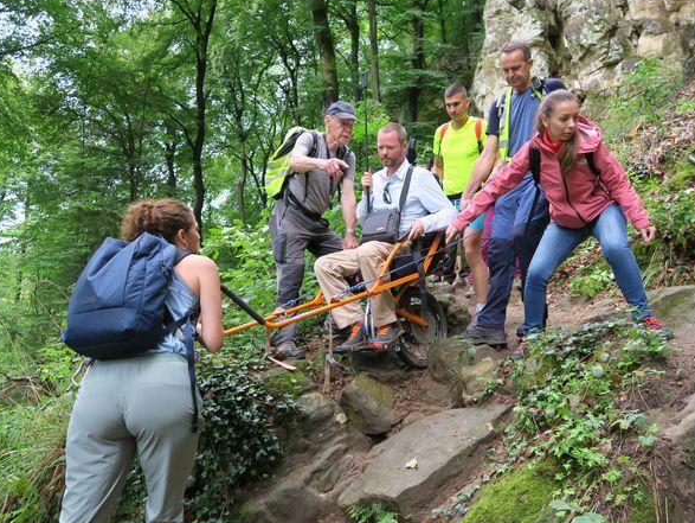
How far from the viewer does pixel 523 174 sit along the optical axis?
4.00 m

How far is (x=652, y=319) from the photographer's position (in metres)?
3.52

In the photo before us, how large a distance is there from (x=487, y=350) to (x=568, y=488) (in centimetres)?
187

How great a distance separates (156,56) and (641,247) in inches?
586

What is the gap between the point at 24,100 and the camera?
12.0 metres

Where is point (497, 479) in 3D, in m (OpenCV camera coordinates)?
(0.84, 1.22, 3.12)

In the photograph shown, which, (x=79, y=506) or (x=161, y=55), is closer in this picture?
(x=79, y=506)

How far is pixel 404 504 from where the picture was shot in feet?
11.4

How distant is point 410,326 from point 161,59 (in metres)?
14.6

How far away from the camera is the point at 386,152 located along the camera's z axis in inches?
197

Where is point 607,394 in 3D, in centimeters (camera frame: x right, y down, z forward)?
(142, 72, 306)

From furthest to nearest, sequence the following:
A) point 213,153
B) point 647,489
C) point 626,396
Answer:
point 213,153 → point 626,396 → point 647,489

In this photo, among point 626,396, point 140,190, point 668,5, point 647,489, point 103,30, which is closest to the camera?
point 647,489

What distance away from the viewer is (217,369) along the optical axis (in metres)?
4.60

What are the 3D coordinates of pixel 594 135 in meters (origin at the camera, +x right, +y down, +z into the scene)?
(1.61, -0.81, 3.65)

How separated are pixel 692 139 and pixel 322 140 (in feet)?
15.3

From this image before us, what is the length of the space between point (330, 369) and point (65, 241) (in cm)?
1140

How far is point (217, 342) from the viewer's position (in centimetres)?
274

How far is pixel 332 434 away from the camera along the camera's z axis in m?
4.52

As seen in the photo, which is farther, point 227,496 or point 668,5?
point 668,5

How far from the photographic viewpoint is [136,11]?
618 inches

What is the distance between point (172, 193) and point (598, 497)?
16.6 m

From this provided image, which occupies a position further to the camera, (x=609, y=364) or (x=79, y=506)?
(x=609, y=364)
